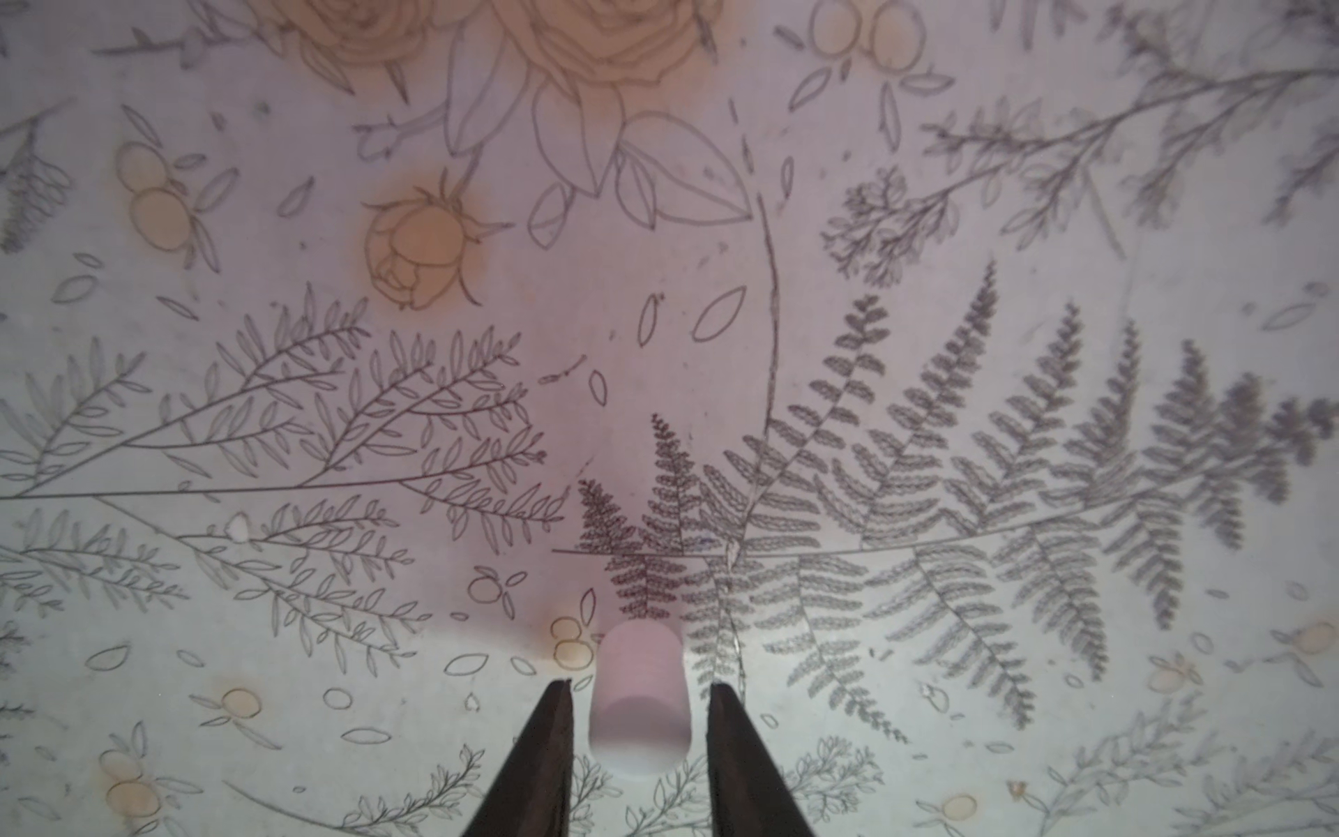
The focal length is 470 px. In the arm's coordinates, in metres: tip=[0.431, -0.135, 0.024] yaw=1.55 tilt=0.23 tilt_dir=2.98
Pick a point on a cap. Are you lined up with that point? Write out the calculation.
Cap: pixel (637, 714)
Where the gripper would land: (653, 699)
Error right in the picture ≈ -0.003 m
Error up in the picture ≈ 0.005 m, after correcting for the viewing angle (in raw pixels, the point is below the landing spot)
Picture right, in the arm's axes = (cos(yaw), sin(yaw)) = (cos(1.55), sin(1.55)) = (0.021, 1.000)
Picture up, in the arm's axes = (-sin(yaw), cos(yaw)) = (-1.000, 0.021)
Move = error right · picture right + error up · picture up = -0.003 · (0.021, 1.000) + 0.005 · (-1.000, 0.021) = (-0.005, -0.003) m
Target = tip + move = (0.431, -0.135) + (-0.005, -0.003) = (0.426, -0.138) m
Length of the move = √((-0.005)² + (-0.003)²) = 0.006 m
Lined up (within 0.02 m)? 0.006 < 0.02, so yes
